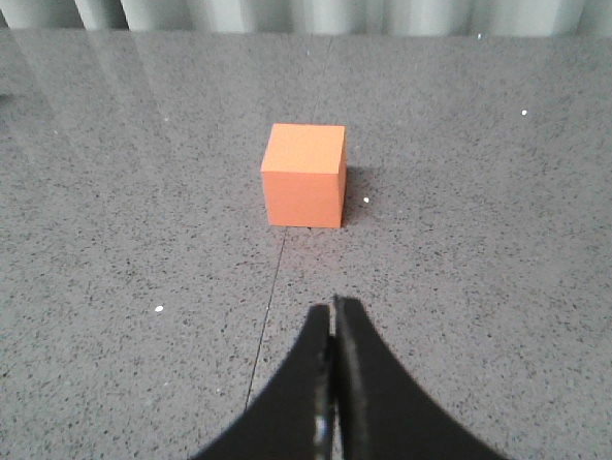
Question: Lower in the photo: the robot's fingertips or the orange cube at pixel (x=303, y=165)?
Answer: The robot's fingertips are lower in the photo.

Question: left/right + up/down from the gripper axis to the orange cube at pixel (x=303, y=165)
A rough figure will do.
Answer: Aligning the claw with the orange cube at pixel (x=303, y=165) in gripper coordinates takes 23 millimetres left and 41 millimetres down.

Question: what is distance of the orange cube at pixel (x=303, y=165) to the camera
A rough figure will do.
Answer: The distance between the lens and the orange cube at pixel (x=303, y=165) is 388 millimetres.

